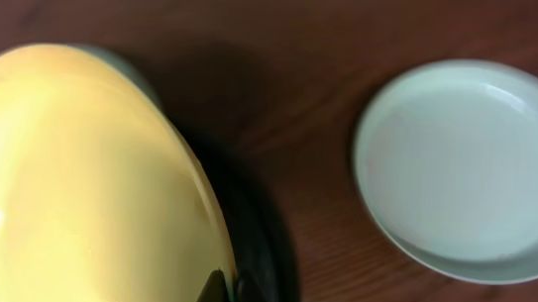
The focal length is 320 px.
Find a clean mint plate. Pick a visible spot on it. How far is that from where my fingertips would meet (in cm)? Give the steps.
Where the fingertips would meet: pixel (222, 294), depth ≈ 9.5 cm
Clean mint plate: pixel (454, 169), depth ≈ 28.0 cm
Forward = object depth - fingertip depth = 28.0 - 9.5 = 18.5 cm
Right of the fingertips ≈ 20.4 cm
Down from the fingertips ≈ -4.1 cm
Distance = √(forward² + right² + down²) = √(18.5² + 20.4² + (-4.1)²) = 27.8 cm
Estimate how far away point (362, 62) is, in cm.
31.8
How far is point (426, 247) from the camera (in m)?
0.267
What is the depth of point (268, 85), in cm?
32.3
